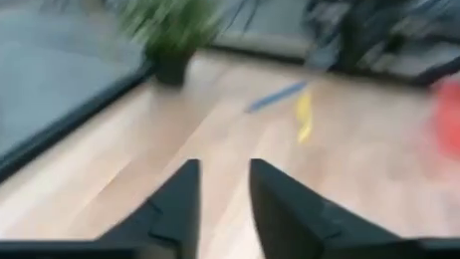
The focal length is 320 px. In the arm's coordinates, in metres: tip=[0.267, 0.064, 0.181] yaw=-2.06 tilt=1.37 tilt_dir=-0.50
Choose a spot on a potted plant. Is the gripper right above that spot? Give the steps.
Potted plant: pixel (169, 18)
Where the gripper would land: below the image
Gap right in the image ≈ -0.049 m
Gap up in the image ≈ 0.410 m
Image right, in the arm's axes = (cos(yaw), sin(yaw)) = (cos(-2.06), sin(-2.06)) = (-0.470, -0.883)
Image up, in the arm's axes = (-sin(yaw), cos(yaw)) = (0.883, -0.470)
Move = gap right × image right + gap up × image up = -0.049 × (-0.470, -0.883) + 0.410 × (0.883, -0.470) = (0.385, -0.149) m
Target = tip + move = (0.267, 0.064) + (0.385, -0.149) = (0.652, -0.085) m
Distance to move = √(0.385² + (-0.149)²) = 0.413 m
Lined up (within 0.02 m)? 0.413 ≥ 0.02, so no
